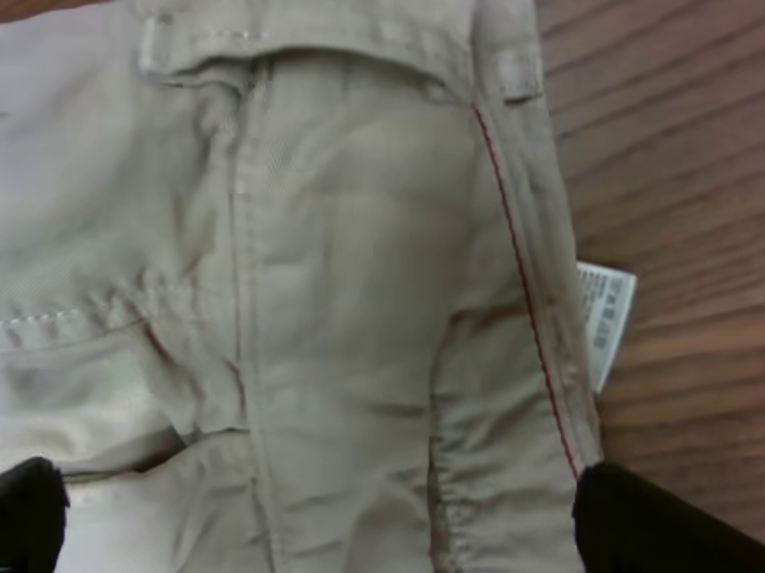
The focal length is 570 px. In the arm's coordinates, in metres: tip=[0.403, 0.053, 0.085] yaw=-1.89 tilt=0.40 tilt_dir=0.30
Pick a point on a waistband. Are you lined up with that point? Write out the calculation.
Waistband: pixel (350, 27)
Going straight down, the gripper lands at: (388, 360)
Offset right in the image ≈ -0.014 m
Offset up in the image ≈ 0.105 m
Image right, in the arm's axes = (cos(yaw), sin(yaw)) = (cos(-1.89), sin(-1.89)) = (-0.314, -0.949)
Image up, in the arm's axes = (-sin(yaw), cos(yaw)) = (0.949, -0.314)
Move = offset right × image right + offset up × image up = -0.014 × (-0.314, -0.949) + 0.105 × (0.949, -0.314) = (0.104, -0.020) m
New position = tip + move = (0.403, 0.053) + (0.104, -0.020) = (0.507, 0.033) m
Distance to move = √(0.104² + (-0.020)²) = 0.106 m
Lined up (within 0.02 m)? 0.106 ≥ 0.02, so no
